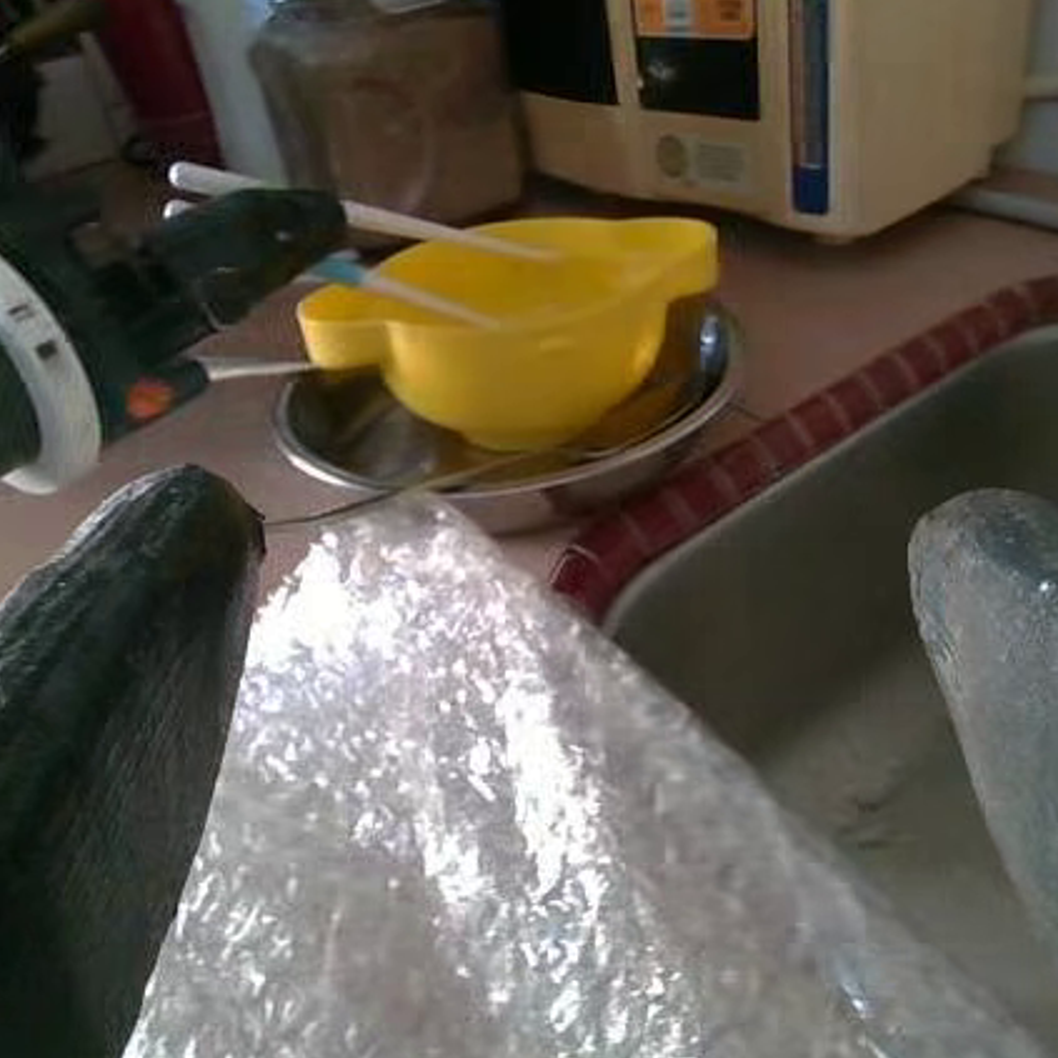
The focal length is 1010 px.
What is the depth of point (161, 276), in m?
0.26
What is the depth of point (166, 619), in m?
0.07
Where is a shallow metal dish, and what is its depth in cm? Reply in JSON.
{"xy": [341, 426], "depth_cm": 35.9}
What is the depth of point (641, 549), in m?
0.32
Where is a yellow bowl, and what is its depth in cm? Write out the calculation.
Position in the image: (526, 383)
Edge pixels: (307, 345), (665, 328)
Size in pixels = √((665 - 307)² + (345 - 328)²) = 358 px
Actual size ≈ 11.8 cm
Depth = focal length · actual size / size in pixels = 1010 · 11.8 / 358 = 33.3 cm
